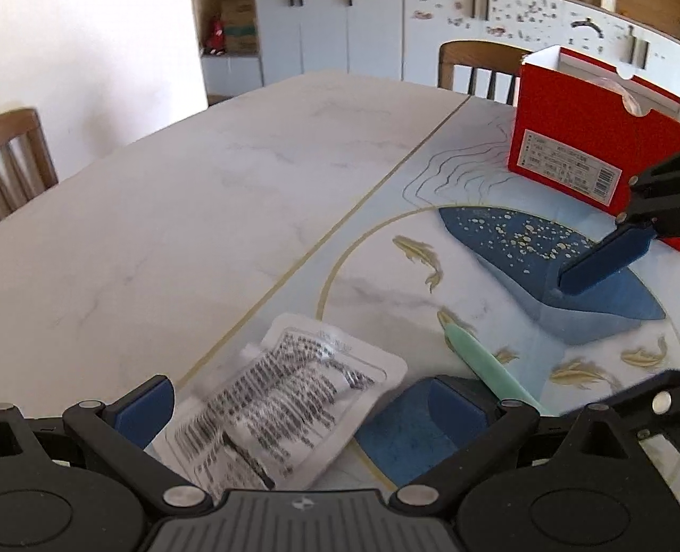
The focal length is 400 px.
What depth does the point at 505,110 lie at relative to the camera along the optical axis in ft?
1.626

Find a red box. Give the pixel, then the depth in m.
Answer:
(588, 142), 0.285 m

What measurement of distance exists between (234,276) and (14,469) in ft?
0.623

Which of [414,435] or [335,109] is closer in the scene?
[414,435]

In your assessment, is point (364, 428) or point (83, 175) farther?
point (83, 175)

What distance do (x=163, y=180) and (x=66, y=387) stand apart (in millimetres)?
219

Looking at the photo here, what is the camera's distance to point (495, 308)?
218 millimetres

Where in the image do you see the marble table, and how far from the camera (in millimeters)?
[147,227], 273 millimeters

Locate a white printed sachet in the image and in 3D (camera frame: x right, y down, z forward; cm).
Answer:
(277, 411), at (-2.5, 5.5, 15.4)

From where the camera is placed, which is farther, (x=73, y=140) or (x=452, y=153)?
(x=73, y=140)

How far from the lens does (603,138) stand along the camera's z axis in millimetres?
274

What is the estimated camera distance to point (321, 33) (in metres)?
2.019

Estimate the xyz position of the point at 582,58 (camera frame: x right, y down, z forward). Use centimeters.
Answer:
(35.9, -31.1, 43.2)

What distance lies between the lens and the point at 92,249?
10.03 inches

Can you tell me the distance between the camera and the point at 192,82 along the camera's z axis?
1.105 metres

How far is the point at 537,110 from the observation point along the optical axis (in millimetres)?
300

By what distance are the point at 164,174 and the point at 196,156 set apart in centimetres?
4.2

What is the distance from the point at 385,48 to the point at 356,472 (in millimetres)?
2231

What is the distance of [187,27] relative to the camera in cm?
98.5

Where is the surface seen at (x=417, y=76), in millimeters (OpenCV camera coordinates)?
(440, -1079, 1942)
